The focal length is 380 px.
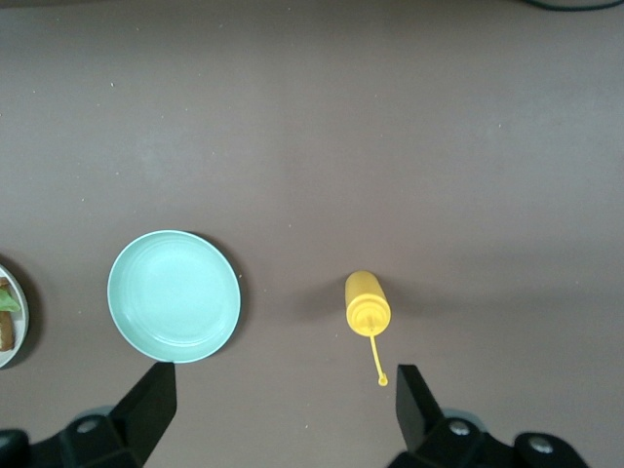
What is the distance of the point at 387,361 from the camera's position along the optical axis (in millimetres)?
560

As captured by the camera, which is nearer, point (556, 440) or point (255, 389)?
point (556, 440)

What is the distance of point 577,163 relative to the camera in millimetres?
505

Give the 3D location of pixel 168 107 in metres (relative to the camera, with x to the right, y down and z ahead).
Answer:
(-0.209, -0.183, 0.537)

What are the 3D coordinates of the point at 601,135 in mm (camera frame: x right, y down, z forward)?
(383, -134, 499)

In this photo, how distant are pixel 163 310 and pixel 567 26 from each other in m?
0.682

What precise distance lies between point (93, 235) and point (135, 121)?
18.4cm

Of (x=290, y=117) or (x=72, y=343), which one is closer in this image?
(x=290, y=117)

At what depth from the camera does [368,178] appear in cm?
52.9

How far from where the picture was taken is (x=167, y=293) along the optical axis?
564 mm

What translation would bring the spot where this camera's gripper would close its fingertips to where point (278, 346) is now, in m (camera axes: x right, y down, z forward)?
(-0.044, 0.108, 0.406)

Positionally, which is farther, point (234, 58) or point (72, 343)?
point (72, 343)

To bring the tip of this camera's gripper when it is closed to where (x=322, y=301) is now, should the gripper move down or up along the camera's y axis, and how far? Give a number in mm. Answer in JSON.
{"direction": "down", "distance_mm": 37}

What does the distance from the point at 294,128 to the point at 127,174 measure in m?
0.257

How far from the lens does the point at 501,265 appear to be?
530mm

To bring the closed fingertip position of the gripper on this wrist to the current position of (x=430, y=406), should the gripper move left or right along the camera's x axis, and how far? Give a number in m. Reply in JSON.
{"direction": "right", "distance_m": 0.047}

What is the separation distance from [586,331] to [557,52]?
0.387 m

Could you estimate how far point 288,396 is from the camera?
1.899 ft

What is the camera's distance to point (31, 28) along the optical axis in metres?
0.537

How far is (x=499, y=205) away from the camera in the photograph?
1.706 feet

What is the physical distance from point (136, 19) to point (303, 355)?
53.9cm

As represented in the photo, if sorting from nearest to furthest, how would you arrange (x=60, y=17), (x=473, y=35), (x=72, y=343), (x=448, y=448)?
1. (x=448, y=448)
2. (x=473, y=35)
3. (x=60, y=17)
4. (x=72, y=343)

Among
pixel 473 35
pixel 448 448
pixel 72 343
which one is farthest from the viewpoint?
pixel 72 343

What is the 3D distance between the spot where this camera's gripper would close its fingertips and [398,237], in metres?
0.398

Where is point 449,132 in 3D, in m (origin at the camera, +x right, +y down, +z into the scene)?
(0.185, -0.141, 0.513)

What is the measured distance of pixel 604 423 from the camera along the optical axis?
1.795 feet

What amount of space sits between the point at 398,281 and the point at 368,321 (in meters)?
0.161
